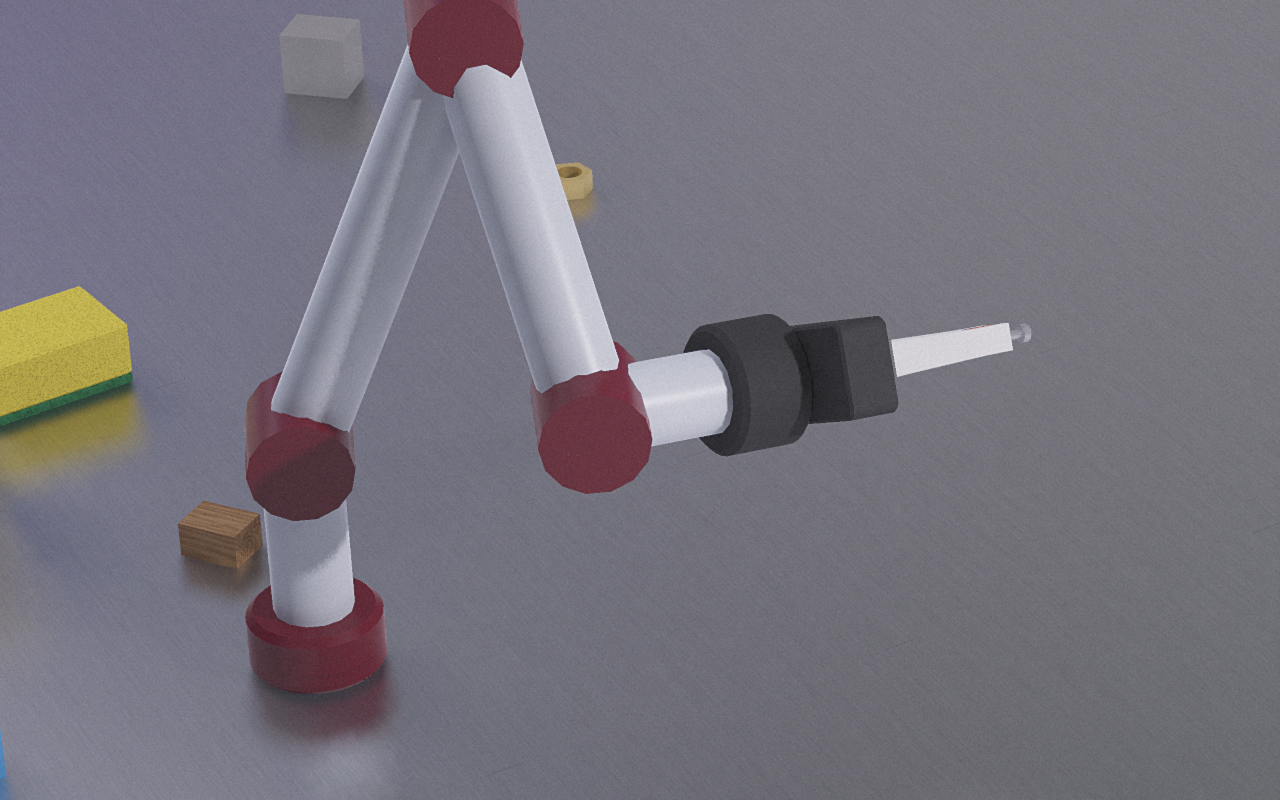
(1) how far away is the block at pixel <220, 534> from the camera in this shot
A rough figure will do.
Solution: around 2.5 m
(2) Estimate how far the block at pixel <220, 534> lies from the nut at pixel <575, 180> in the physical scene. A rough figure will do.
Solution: around 0.5 m
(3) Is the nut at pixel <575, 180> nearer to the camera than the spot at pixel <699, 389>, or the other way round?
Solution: the spot at pixel <699, 389>
